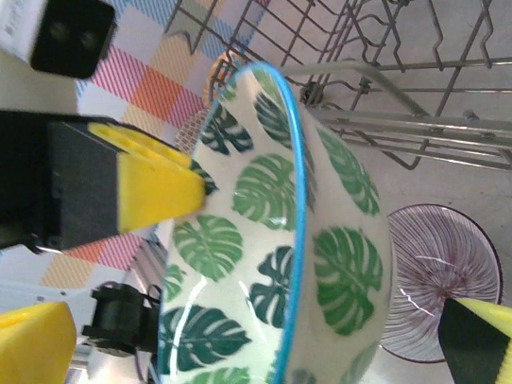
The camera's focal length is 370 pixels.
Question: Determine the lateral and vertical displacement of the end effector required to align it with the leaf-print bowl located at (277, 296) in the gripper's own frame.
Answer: right by 0.9 cm, down by 4.0 cm

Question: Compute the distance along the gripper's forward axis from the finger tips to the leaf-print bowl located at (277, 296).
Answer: 5.0 cm

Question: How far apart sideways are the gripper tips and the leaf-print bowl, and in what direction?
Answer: right by 0.9 cm

